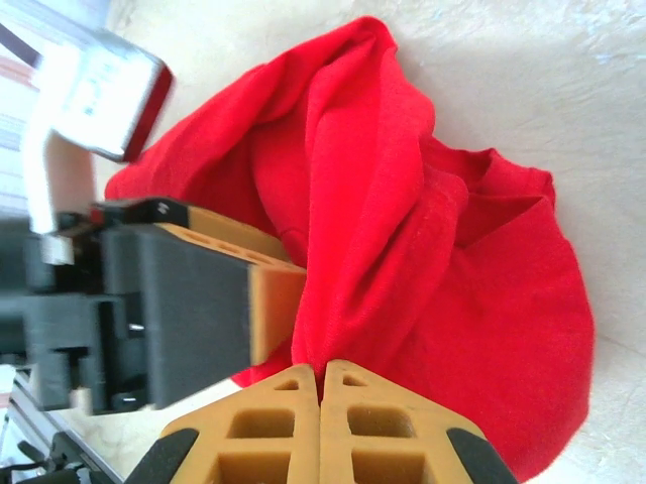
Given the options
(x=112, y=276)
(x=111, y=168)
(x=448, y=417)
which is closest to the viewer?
(x=448, y=417)

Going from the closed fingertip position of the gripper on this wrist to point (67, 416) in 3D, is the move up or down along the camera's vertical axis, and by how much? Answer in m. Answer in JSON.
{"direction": "down", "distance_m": 0.199}

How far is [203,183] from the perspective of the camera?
0.815 ft

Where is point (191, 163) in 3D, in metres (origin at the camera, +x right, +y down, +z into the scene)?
(-0.079, -0.046, 0.241)

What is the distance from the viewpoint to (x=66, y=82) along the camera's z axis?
0.141 metres

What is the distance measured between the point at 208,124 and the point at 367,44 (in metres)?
0.114

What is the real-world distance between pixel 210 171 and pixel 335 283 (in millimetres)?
153

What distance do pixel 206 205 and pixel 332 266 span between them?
148 mm

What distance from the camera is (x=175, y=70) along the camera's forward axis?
0.482m

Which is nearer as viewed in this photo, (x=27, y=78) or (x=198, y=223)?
(x=198, y=223)

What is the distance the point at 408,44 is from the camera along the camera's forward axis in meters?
0.278

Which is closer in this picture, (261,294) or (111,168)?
(261,294)

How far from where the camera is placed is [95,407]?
12.9 centimetres

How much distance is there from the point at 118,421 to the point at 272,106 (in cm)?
38.8

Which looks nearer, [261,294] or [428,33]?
[261,294]

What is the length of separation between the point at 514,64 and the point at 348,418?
0.236 metres

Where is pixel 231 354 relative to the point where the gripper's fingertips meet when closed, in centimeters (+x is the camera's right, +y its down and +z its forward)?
(-3.0, 0.4, 3.9)

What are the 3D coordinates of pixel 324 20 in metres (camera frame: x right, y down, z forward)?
(0.003, -0.185, 0.334)

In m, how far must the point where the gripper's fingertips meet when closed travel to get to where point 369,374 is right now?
0.014

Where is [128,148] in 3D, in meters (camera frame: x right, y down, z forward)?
(-0.073, -0.034, 0.150)

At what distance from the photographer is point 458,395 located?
6.63 inches

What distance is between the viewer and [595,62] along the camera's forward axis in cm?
20.5

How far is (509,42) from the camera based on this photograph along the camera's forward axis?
0.234m

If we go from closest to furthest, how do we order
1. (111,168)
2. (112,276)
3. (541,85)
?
(112,276) → (541,85) → (111,168)

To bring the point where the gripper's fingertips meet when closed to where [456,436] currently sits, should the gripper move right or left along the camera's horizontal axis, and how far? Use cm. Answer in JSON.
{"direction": "right", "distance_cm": 2.1}

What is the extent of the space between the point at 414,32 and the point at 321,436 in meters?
0.285

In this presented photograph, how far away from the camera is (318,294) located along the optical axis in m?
0.125
